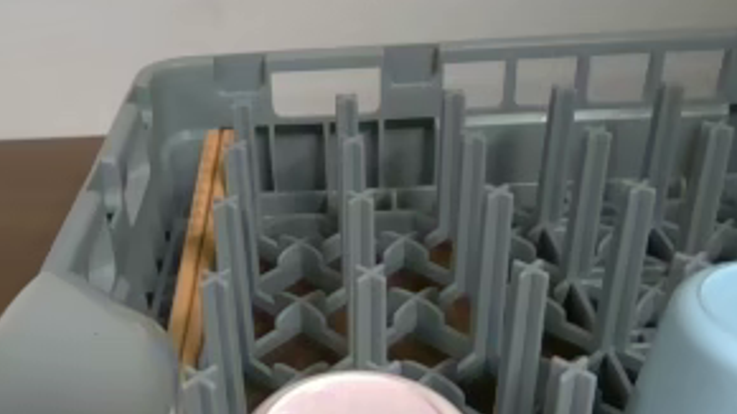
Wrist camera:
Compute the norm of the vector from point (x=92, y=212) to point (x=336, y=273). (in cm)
14.8
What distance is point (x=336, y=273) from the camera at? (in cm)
42.4
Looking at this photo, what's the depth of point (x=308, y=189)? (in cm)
50.6
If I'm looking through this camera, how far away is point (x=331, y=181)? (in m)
0.499
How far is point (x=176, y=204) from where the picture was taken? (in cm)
47.8
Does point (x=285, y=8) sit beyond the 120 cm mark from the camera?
No.
